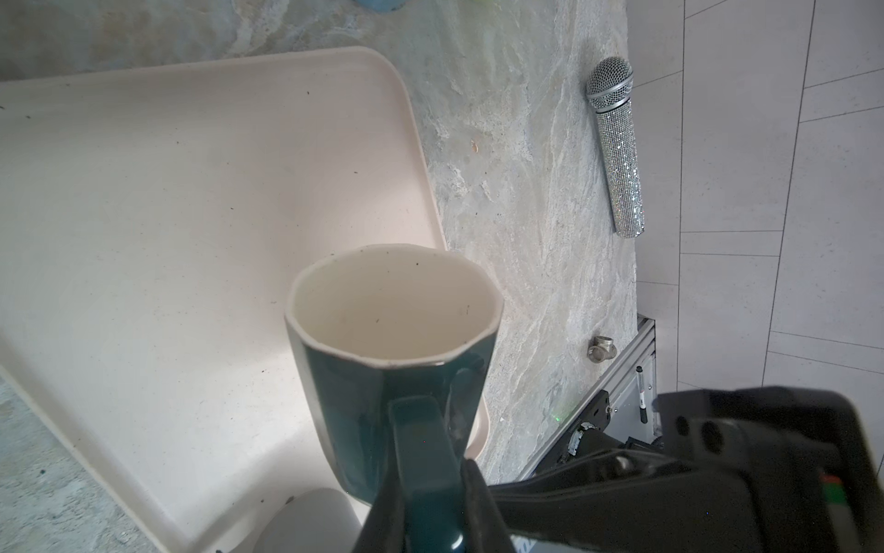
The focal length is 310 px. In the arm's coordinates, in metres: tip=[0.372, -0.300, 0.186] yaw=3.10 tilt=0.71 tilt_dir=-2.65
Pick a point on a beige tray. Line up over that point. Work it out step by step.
Beige tray: at (189, 179)
Where the gripper would land: (294, 339)
Gap right in the image: about -0.053 m
Gap up in the image: about 0.099 m
Image right, in the arm's axes = (cos(yaw), sin(yaw)) = (cos(3.10), sin(3.10)) = (-0.999, 0.042)
Image up, in the arm's axes = (-sin(yaw), cos(yaw)) = (-0.042, -0.999)
Move = gap right * image right + gap up * image up = -0.053 * (-0.999, 0.042) + 0.099 * (-0.042, -0.999) = (0.049, -0.101) m
New position = tip + move = (0.372, -0.300) + (0.049, -0.101) = (0.421, -0.401) m
Length of the move = sqrt(0.049^2 + (-0.101)^2) = 0.112 m
Lined up already (within 0.02 m)? 0.112 >= 0.02, so no
